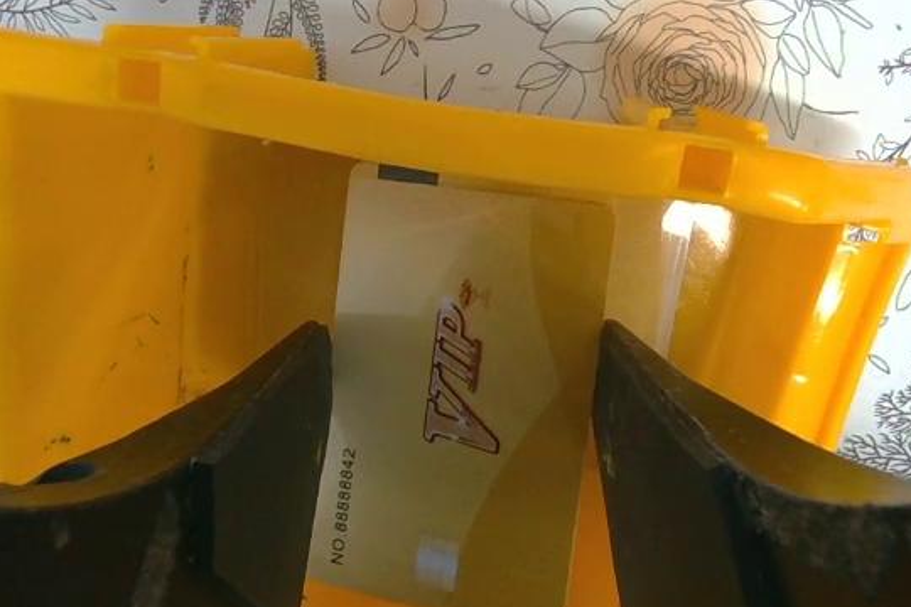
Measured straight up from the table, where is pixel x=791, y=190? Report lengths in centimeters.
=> 7.6
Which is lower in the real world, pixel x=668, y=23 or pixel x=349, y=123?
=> pixel x=668, y=23
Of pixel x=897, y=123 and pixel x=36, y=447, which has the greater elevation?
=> pixel x=36, y=447
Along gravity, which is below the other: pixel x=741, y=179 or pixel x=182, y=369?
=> pixel x=182, y=369
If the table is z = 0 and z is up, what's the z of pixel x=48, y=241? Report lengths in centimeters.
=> 6.5
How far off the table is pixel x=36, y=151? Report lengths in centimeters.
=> 6.8
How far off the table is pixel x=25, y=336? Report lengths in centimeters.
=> 7.1
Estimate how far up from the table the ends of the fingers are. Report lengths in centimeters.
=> 5.0
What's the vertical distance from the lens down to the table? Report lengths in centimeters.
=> 18.8
